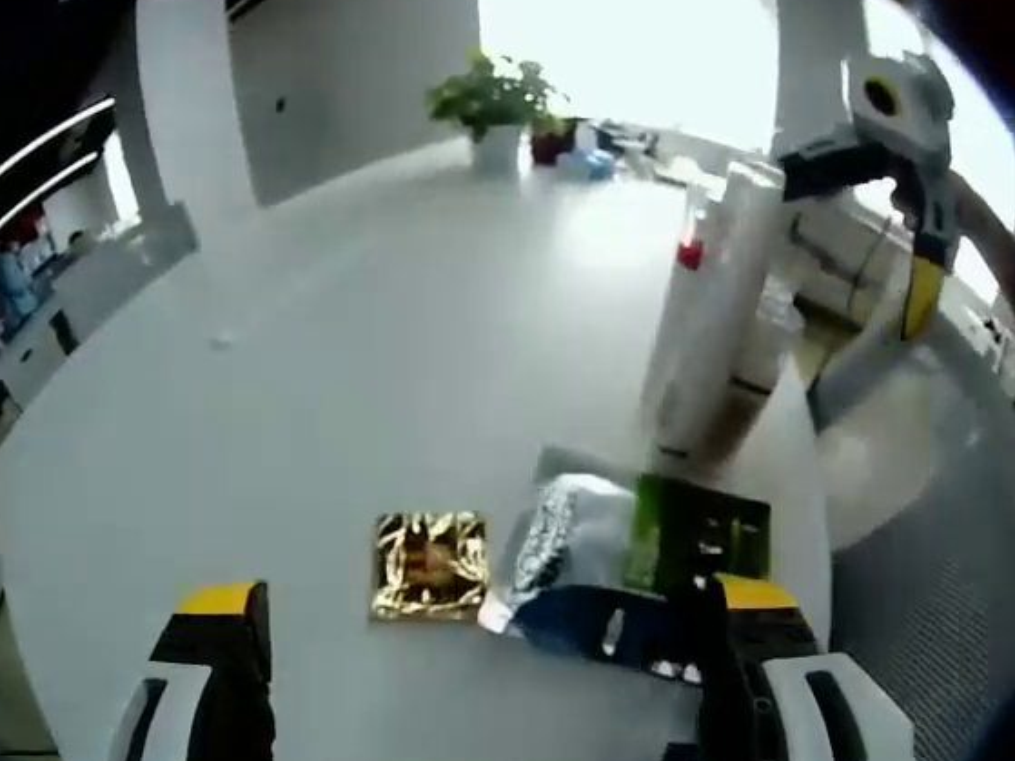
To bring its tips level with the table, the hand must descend 6.8 cm.
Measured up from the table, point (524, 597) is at 0.0 cm.
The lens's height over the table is 19.4 cm.
